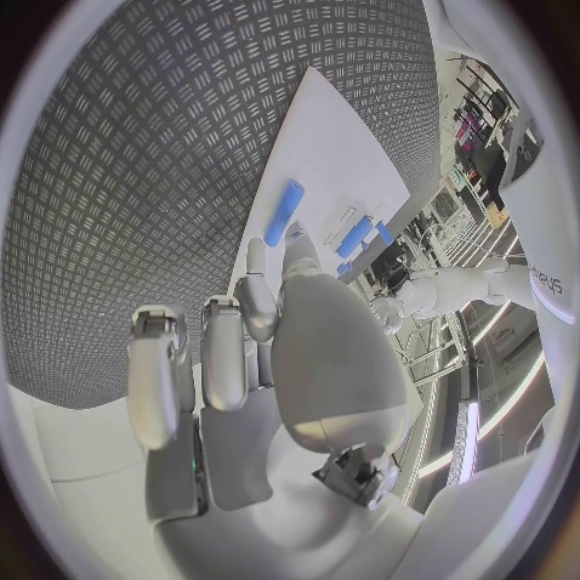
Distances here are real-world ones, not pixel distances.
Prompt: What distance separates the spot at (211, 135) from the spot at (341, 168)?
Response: 120 mm

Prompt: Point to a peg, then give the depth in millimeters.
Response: (285, 214), 123 mm

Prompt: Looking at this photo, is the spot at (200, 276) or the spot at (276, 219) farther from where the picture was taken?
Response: the spot at (200, 276)

